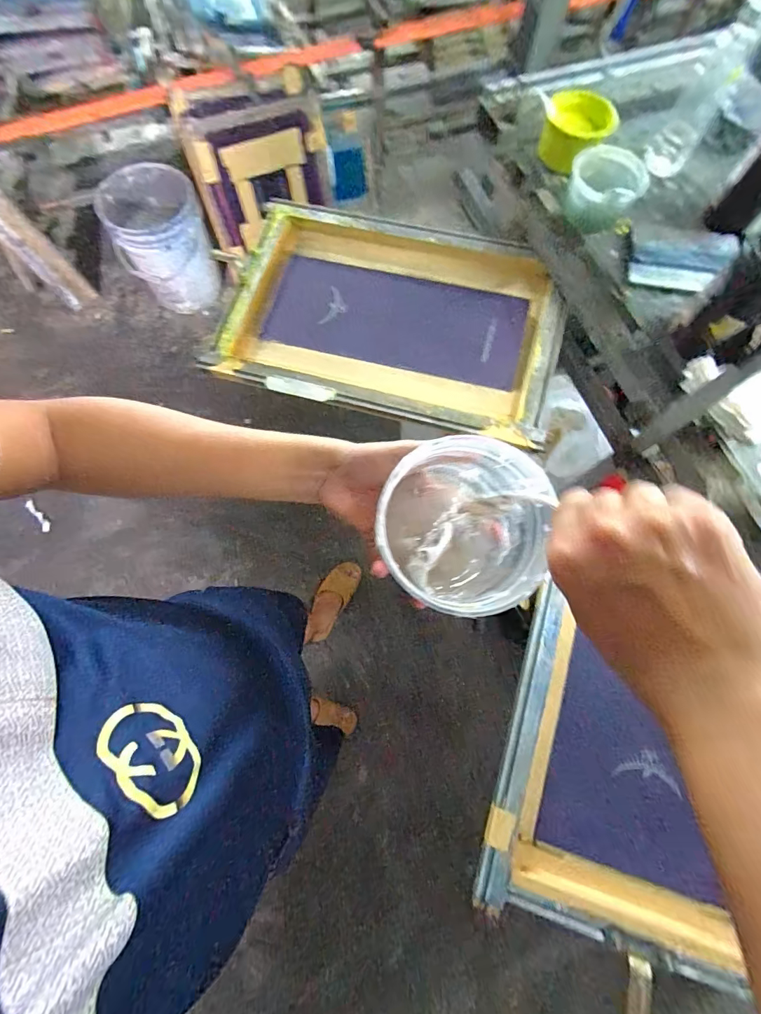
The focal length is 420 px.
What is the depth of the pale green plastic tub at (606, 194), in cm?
72.2
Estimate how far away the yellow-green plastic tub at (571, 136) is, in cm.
74.1
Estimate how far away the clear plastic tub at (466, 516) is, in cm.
34.2
